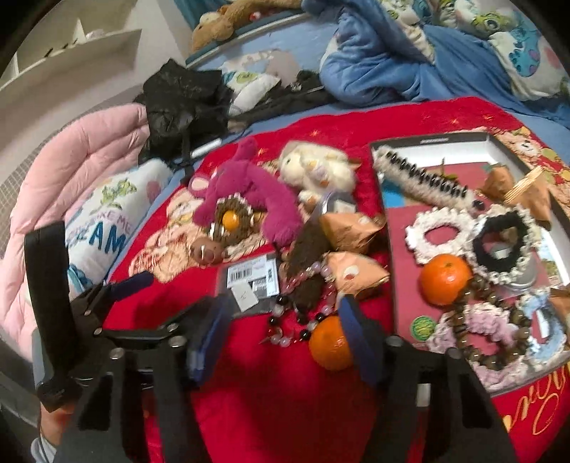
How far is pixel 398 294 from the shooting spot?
152 millimetres

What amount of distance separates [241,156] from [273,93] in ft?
2.930

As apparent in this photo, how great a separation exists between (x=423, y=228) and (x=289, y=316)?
14.4cm

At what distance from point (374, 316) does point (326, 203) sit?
108mm

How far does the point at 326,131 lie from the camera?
1.496ft

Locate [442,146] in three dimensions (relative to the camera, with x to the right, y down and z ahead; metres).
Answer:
(0.230, -0.138, 0.236)

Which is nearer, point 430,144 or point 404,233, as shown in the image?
point 404,233

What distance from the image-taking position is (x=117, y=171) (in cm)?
71.9

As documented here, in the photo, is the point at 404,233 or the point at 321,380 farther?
the point at 404,233

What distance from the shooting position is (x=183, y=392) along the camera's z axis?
0.050 m

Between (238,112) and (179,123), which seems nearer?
(179,123)

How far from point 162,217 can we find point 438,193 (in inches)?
19.25

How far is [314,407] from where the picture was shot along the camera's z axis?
0.386ft

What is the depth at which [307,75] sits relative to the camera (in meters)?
0.874

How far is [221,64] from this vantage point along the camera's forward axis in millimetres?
925

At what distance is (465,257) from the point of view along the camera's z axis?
0.130m

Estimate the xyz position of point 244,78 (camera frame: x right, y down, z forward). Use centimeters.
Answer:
(-20.3, -82.8, 88.1)

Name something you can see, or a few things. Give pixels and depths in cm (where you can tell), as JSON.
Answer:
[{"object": "bead bracelet", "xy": [303, 321]}, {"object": "loose orange", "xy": [330, 344], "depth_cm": 12.9}, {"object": "black-rimmed tray", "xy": [392, 228]}, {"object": "pink quilt", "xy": [89, 160]}]
